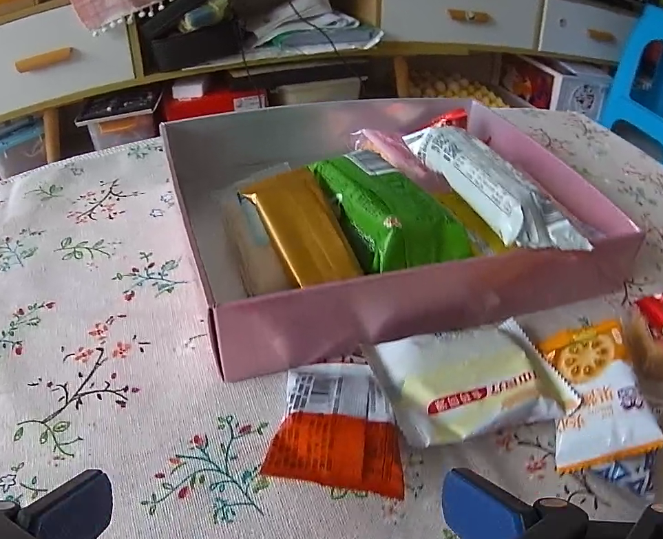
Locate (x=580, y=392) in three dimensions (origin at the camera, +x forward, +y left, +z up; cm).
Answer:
(20.5, -11.3, -5.0)

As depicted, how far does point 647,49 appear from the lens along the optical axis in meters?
1.303

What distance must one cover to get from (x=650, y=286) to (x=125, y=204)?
358 millimetres

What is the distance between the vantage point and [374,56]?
44.33 inches

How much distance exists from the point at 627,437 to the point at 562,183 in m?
0.193

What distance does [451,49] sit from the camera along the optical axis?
1.183m

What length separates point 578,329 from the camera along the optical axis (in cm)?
23.5

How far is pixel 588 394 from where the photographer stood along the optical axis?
20.3 centimetres

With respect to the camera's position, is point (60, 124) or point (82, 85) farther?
point (60, 124)

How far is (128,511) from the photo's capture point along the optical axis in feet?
0.546

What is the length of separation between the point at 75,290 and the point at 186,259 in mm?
66

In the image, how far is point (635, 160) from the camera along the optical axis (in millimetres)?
455

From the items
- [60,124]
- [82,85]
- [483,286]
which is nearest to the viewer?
[483,286]

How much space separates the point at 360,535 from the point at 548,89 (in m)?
1.487

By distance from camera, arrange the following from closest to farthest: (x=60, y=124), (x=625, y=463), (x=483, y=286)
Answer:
1. (x=625, y=463)
2. (x=483, y=286)
3. (x=60, y=124)

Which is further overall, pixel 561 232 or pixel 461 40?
pixel 461 40

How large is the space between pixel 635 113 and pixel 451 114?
3.892 feet

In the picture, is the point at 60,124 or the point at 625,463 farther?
the point at 60,124

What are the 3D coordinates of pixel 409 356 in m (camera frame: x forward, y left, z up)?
(0.216, -0.034, -0.036)

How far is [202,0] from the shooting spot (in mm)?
909

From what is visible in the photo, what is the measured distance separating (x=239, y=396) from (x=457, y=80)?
1432 millimetres

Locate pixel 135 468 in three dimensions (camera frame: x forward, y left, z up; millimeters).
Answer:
(181, 77, -77)

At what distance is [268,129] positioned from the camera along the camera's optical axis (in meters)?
0.358
